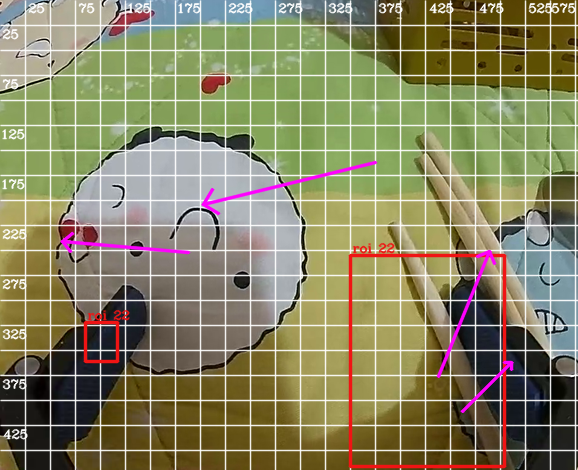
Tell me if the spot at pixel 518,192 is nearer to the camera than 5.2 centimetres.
no

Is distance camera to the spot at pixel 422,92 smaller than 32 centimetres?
yes

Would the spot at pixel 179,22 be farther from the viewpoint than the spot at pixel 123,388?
yes

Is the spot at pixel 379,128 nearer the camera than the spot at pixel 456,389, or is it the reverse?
the spot at pixel 456,389

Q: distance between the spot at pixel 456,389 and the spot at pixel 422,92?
12.7 centimetres

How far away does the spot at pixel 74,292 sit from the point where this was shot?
11.5 centimetres

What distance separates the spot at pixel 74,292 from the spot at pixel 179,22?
16.8 centimetres

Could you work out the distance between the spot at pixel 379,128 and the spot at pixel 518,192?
6.3 centimetres

